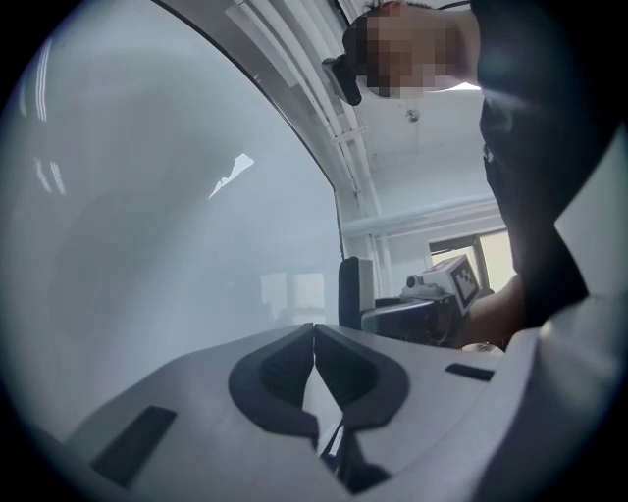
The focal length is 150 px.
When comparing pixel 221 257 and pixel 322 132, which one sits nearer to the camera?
pixel 221 257

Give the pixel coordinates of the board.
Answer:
(167, 217)

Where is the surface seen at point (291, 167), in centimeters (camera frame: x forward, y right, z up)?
(33.9, -5.5, 20.9)

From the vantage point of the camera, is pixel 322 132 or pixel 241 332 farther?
pixel 322 132

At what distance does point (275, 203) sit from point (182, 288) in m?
0.20

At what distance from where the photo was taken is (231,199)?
0.573 feet

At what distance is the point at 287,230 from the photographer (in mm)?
278

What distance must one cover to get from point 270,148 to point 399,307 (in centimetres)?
35.8

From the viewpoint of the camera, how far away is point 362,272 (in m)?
0.16

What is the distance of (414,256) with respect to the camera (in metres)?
1.82

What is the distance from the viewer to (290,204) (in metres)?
0.31

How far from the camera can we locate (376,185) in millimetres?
2064

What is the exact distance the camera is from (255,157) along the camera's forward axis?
226mm

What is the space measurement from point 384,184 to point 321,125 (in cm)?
123.2

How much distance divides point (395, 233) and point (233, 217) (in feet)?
7.24

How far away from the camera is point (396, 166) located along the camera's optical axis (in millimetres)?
2000

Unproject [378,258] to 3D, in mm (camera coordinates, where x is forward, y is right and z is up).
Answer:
(1945, 884, -107)

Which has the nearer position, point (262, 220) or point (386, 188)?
point (262, 220)
